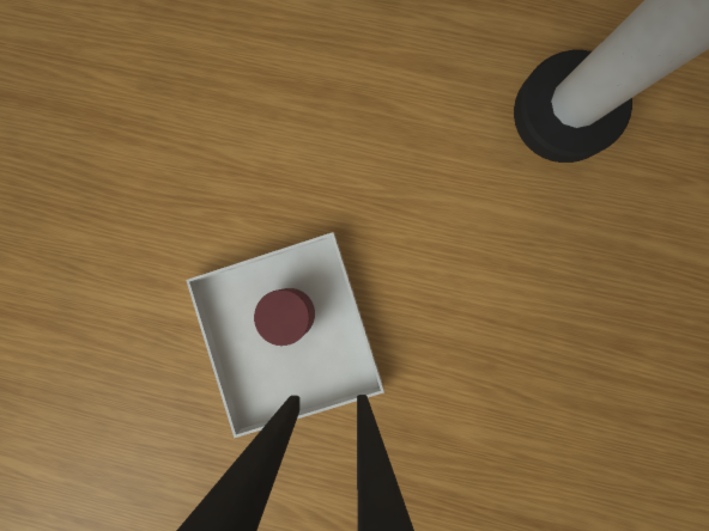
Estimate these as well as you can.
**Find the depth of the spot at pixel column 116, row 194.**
The camera is 34.7 cm from the spot at pixel column 116, row 194.

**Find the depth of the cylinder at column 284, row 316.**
The camera is 30.4 cm from the cylinder at column 284, row 316.

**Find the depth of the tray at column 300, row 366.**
The camera is 33.2 cm from the tray at column 300, row 366.

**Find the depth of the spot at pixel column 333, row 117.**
The camera is 33.7 cm from the spot at pixel column 333, row 117.

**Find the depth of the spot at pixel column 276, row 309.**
The camera is 30.5 cm from the spot at pixel column 276, row 309.

